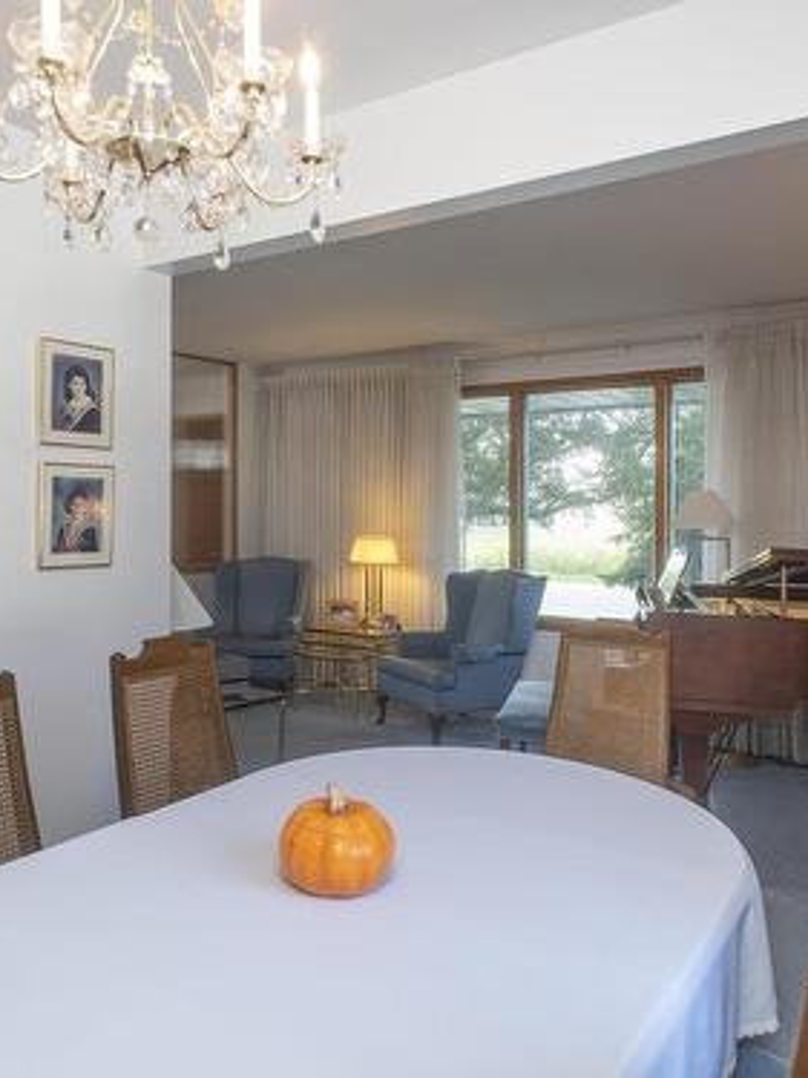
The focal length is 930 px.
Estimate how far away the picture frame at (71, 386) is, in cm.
311.3
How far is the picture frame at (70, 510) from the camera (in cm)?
311.7
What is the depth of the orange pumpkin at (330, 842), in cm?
139.0
